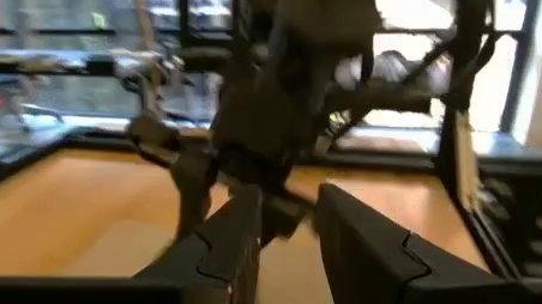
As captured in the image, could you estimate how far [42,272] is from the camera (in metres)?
0.43

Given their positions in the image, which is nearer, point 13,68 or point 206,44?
point 206,44

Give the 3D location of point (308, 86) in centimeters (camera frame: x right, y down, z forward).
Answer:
(2.6, -4.6, 27.2)

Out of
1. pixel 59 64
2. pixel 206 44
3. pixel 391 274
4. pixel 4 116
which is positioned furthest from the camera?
pixel 4 116

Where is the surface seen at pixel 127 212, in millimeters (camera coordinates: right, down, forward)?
(-208, 87, 553)

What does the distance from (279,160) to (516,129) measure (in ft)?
10.39

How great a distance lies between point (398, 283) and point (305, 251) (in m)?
0.42

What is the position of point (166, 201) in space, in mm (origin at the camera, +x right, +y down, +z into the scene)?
(-160, 75, 584)

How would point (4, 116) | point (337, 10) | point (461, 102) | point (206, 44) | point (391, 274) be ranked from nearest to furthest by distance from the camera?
1. point (391, 274)
2. point (337, 10)
3. point (461, 102)
4. point (206, 44)
5. point (4, 116)

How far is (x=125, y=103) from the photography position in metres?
3.38

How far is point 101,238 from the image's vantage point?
1.617 ft

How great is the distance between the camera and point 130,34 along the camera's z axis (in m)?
3.24

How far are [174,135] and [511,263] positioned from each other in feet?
1.33

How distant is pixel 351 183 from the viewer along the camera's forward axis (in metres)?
0.64

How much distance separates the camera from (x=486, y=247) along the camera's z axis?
481mm

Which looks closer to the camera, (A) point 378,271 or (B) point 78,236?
(A) point 378,271

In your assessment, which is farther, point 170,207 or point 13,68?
point 13,68

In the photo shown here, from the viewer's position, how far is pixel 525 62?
279.8cm

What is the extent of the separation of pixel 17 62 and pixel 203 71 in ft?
4.89

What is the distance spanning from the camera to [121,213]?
0.55 meters

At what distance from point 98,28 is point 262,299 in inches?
136.59

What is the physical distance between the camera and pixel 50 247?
1.547ft

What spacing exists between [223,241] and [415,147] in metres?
0.72
